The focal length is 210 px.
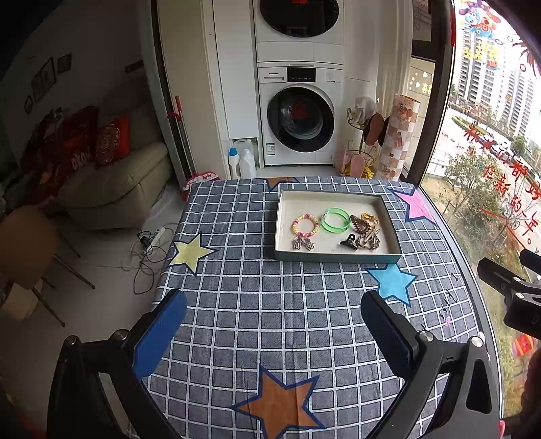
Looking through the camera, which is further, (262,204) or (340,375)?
(262,204)

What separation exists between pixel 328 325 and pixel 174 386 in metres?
0.313

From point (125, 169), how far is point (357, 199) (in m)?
1.168

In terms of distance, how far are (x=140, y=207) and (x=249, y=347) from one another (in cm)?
111.0

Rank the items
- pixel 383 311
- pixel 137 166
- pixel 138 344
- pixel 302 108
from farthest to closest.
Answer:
1. pixel 302 108
2. pixel 137 166
3. pixel 383 311
4. pixel 138 344

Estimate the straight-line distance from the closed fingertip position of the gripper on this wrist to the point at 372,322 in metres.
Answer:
0.066

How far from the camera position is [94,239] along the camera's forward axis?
1255 mm

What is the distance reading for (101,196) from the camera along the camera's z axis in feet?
3.118

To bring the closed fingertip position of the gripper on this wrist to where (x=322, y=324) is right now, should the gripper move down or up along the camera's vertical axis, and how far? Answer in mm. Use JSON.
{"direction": "down", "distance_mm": 139}

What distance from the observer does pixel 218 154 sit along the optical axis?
4.226ft

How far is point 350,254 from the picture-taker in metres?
0.412

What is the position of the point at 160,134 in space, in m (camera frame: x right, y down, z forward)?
(-0.798, -0.686, 1.220)

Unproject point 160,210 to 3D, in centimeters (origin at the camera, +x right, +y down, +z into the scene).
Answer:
(-85.7, -15.6, 142.6)

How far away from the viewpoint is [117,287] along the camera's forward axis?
3.294 ft

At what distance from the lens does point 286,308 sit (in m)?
0.379

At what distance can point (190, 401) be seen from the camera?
253mm

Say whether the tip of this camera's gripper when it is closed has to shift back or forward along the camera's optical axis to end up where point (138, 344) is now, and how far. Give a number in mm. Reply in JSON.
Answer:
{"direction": "back", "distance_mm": 68}

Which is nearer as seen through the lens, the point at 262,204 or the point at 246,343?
the point at 246,343

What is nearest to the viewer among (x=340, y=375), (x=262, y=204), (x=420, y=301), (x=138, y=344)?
(x=138, y=344)

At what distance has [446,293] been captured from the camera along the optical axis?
35.1 centimetres

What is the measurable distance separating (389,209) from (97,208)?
1.588 metres

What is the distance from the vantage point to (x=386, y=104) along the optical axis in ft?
3.748

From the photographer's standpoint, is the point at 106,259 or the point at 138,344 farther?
the point at 106,259

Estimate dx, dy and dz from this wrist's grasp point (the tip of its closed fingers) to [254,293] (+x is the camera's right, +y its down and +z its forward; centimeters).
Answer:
(-3.5, 9.0, 27.2)

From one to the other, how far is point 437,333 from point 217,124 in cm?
139.1

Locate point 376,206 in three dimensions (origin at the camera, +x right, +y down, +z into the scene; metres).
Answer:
(0.301, -0.072, 0.549)

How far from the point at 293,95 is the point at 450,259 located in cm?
127.1
